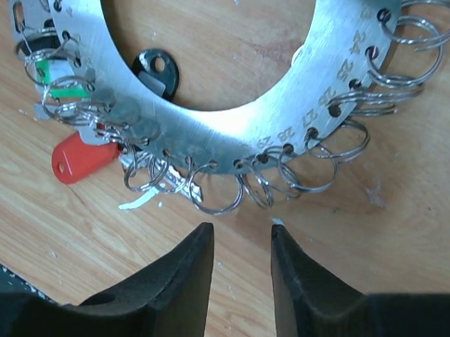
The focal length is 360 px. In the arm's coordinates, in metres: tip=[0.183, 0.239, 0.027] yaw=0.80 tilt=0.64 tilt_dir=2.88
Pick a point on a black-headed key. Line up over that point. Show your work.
Black-headed key: pixel (159, 69)
Going straight down, the gripper lands at: (254, 218)
Error right in the image ≈ -0.043 m
Error up in the image ≈ 0.064 m
Image right, in the arm's axes = (cos(yaw), sin(yaw)) = (cos(0.80), sin(0.80)) = (0.697, 0.717)
Image up, in the arm's axes = (-sin(yaw), cos(yaw)) = (-0.717, 0.697)
Move = error right × image right + error up × image up = -0.043 × (0.697, 0.717) + 0.064 × (-0.717, 0.697) = (-0.076, 0.014) m
Goal = tip + move = (0.183, 0.239) + (-0.076, 0.014) = (0.107, 0.253) m
Distance to move = √((-0.076)² + 0.014²) = 0.077 m
Lined up already (within 0.02 m)? 0.077 ≥ 0.02, so no
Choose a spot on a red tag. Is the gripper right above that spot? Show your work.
Red tag: pixel (84, 159)
Going straight down, the gripper lands at: (254, 218)
Error right in the image ≈ -0.088 m
Error up in the image ≈ 0.022 m
Image right, in the arm's axes = (cos(yaw), sin(yaw)) = (cos(0.80), sin(0.80)) = (0.697, 0.717)
Image up, in the arm's axes = (-sin(yaw), cos(yaw)) = (-0.717, 0.697)
Move = error right × image right + error up × image up = -0.088 × (0.697, 0.717) + 0.022 × (-0.717, 0.697) = (-0.077, -0.048) m
Goal = tip + move = (0.183, 0.239) + (-0.077, -0.048) = (0.106, 0.191) m
Distance to move = √((-0.077)² + (-0.048)²) = 0.091 m
Lined up (within 0.02 m)? 0.091 ≥ 0.02, so no
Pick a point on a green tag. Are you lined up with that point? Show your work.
Green tag: pixel (61, 72)
Going straight down, the gripper lands at: (254, 218)
Error right in the image ≈ -0.092 m
Error up in the image ≈ 0.063 m
Image right, in the arm's axes = (cos(yaw), sin(yaw)) = (cos(0.80), sin(0.80)) = (0.697, 0.717)
Image up, in the arm's axes = (-sin(yaw), cos(yaw)) = (-0.717, 0.697)
Move = error right × image right + error up × image up = -0.092 × (0.697, 0.717) + 0.063 × (-0.717, 0.697) = (-0.109, -0.022) m
Goal = tip + move = (0.183, 0.239) + (-0.109, -0.022) = (0.074, 0.217) m
Distance to move = √((-0.109)² + (-0.022)²) = 0.111 m
Lined up (within 0.02 m)? 0.111 ≥ 0.02, so no
